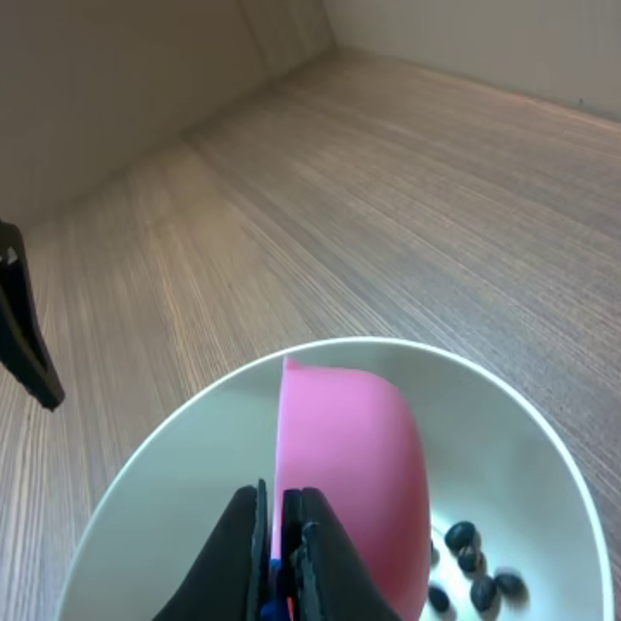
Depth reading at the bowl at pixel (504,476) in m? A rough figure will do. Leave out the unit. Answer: 0.19
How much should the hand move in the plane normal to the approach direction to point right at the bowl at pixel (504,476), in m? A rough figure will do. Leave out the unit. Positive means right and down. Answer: (0.08, 0.06)
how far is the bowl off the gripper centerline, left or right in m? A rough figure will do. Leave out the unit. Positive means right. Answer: 0.08
